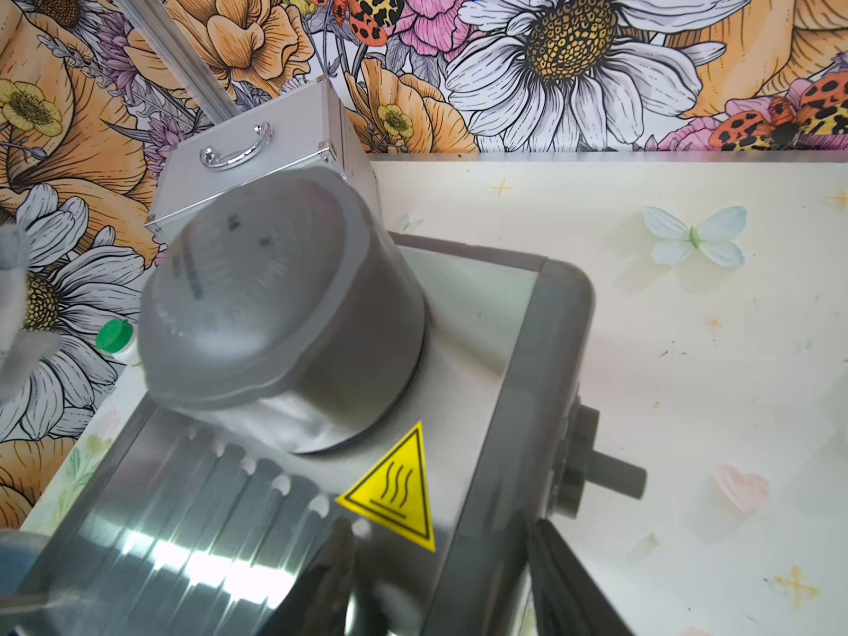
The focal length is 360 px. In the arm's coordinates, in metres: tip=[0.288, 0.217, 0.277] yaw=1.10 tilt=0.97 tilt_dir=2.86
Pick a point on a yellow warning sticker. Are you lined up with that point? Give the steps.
Yellow warning sticker: at (399, 489)
Where the gripper would land if lowered straight down: (446, 535)
Offset right in the picture ≈ -0.013 m
Offset up in the picture ≈ 0.011 m
Picture right, in the arm's axes = (cos(yaw), sin(yaw)) = (cos(1.10), sin(1.10)) = (0.454, 0.891)
Picture up, in the arm's axes = (-sin(yaw), cos(yaw)) = (-0.891, 0.454)
Move = offset right × picture right + offset up × picture up = -0.013 × (0.454, 0.891) + 0.011 × (-0.891, 0.454) = (-0.016, -0.007) m
Goal = tip + move = (0.288, 0.217) + (-0.016, -0.007) = (0.272, 0.210) m
Distance to move = √((-0.016)² + (-0.007)²) = 0.017 m
Lined up (within 0.02 m)? 0.017 < 0.02, so yes
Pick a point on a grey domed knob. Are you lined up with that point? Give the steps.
Grey domed knob: at (273, 298)
Where the gripper would land if lowered straight down: (446, 535)
Offset right in the picture ≈ -0.029 m
Offset up in the picture ≈ 0.047 m
Picture right, in the arm's axes = (cos(yaw), sin(yaw)) = (cos(1.10), sin(1.10)) = (0.454, 0.891)
Picture up, in the arm's axes = (-sin(yaw), cos(yaw)) = (-0.891, 0.454)
Move = offset right × picture right + offset up × picture up = -0.029 × (0.454, 0.891) + 0.047 × (-0.891, 0.454) = (-0.055, -0.005) m
Goal = tip + move = (0.288, 0.217) + (-0.055, -0.005) = (0.233, 0.212) m
Distance to move = √((-0.055)² + (-0.005)²) = 0.055 m
Lined up (within 0.02 m)? 0.055 ≥ 0.02, so no
